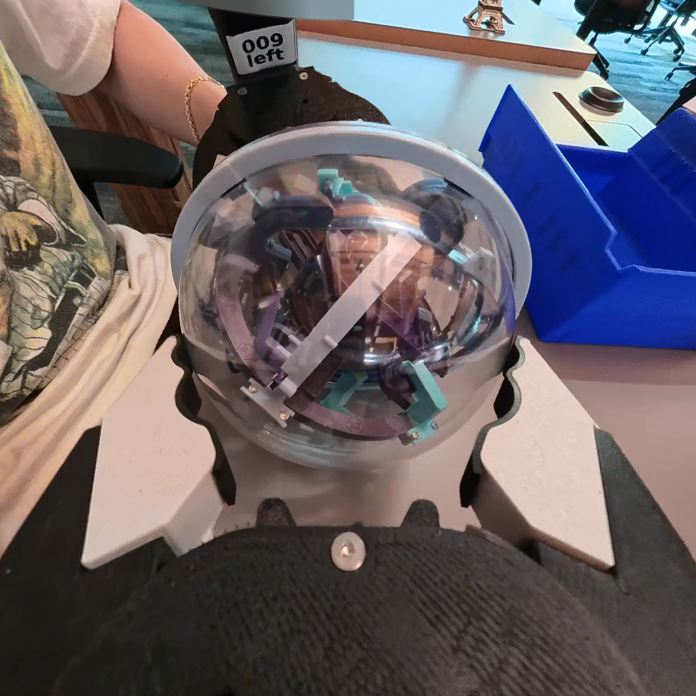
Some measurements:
**Please report the distance between the lens and the grey strip seen at column 346, row 320. Use millimeters.**
90

**camera to the blue bin seen at column 602, row 241 distance pls
Use millimeters.**
204

**How far would I have to move to get from the grey strip seen at column 346, row 320 to the blue bin seen at column 602, row 241 in a straight line? Use millimeters.**
222

**I'm trying to figure out if the point at column 255, row 170 or the point at column 139, row 107 is closer to the camera. Which?**
point at column 255, row 170

**How much farther than the point at column 281, row 690 is the point at column 44, row 448 from the camera? Use millimeters.**
196

**Say the depth of the point at column 115, row 206. Use millimeters.**
1274

**Which object lies further away from the lens, the point at column 166, row 23 or the point at column 556, row 59?**
point at column 166, row 23

